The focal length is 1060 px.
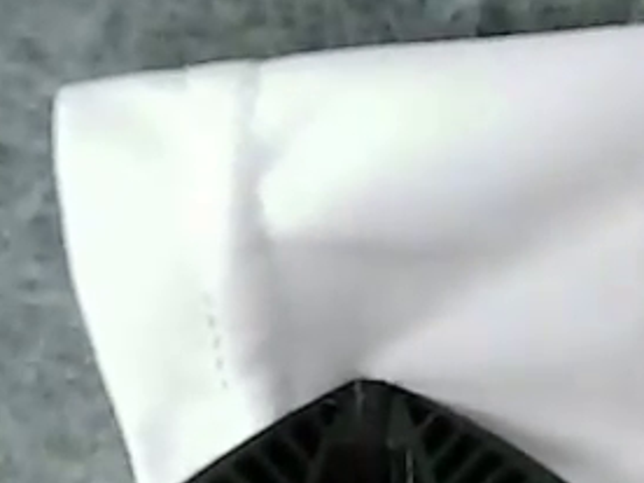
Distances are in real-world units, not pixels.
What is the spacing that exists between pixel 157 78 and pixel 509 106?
0.037 m

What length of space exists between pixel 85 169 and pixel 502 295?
47 mm

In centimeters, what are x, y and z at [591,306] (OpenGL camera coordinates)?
(2.9, -0.7, -11.4)

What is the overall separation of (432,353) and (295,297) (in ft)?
0.055

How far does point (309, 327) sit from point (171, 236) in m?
0.018

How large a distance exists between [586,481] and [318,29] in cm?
5.9

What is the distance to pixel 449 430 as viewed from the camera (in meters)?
0.116

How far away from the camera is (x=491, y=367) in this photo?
0.386 ft

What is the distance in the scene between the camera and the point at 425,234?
0.112 meters

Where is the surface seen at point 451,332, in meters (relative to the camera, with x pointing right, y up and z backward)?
(0.014, -0.010, -0.117)

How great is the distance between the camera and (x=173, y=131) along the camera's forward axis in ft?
0.368

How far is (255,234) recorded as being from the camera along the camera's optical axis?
11.4 cm

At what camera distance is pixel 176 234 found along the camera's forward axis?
11.5cm

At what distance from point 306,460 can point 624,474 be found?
3.7cm

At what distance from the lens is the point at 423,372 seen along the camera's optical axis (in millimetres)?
119

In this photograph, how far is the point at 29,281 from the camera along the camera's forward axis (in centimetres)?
12.0

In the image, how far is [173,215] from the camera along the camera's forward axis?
4.50 inches

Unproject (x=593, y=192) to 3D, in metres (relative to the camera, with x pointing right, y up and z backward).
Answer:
(0.029, 0.005, -0.110)
